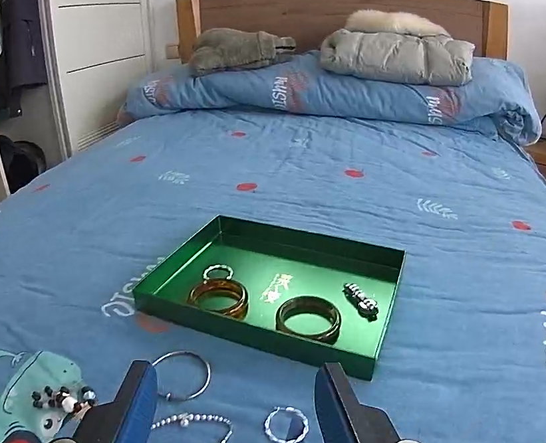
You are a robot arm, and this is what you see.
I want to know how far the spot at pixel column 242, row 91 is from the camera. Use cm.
Roughly 146.9 cm.
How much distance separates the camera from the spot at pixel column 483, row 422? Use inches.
Roughly 13.1 in.
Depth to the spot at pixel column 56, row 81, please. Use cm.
Roughly 146.6 cm.
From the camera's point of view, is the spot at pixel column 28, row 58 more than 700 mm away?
Yes.
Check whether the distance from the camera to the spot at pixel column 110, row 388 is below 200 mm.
No.
